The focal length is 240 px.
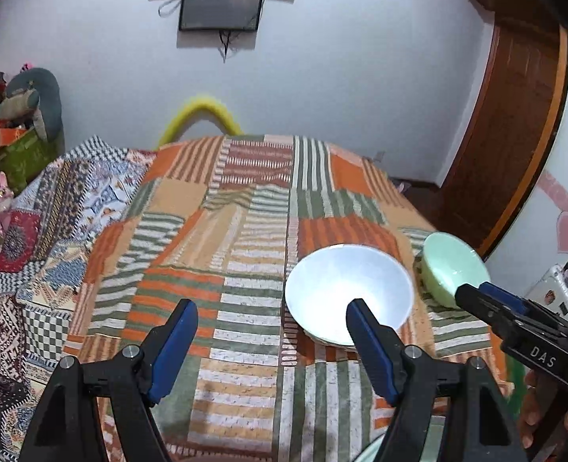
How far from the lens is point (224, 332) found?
10.06 inches

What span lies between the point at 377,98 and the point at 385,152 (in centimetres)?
46.4

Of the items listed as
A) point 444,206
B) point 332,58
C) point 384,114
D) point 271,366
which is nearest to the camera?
point 271,366

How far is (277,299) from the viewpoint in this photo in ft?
0.961

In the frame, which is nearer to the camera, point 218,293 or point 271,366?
point 271,366

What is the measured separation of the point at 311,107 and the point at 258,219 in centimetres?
118.8

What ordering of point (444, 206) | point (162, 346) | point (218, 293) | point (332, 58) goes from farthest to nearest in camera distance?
point (444, 206) → point (332, 58) → point (218, 293) → point (162, 346)

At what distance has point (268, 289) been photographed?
0.986ft

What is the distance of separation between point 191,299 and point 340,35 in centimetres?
151.2

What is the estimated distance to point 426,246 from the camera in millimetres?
333

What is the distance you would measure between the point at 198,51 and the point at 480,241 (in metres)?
2.255

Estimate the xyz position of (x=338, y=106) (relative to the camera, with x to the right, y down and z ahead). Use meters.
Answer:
(0.349, -0.788, 1.384)

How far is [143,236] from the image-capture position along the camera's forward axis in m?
0.413

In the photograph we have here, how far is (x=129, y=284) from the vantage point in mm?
284

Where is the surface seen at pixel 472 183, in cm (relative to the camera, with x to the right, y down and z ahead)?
(162.9, -41.6, 161.0)

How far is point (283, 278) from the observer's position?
314 mm

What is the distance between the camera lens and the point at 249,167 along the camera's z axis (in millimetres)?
604

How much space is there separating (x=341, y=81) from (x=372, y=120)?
15.15 inches

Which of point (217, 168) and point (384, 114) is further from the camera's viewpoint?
point (384, 114)

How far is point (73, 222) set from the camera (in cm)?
49.6

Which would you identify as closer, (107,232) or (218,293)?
(218,293)

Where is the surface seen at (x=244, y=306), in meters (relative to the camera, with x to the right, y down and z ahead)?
(-0.047, 0.091, 0.283)

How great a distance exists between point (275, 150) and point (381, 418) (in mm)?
637
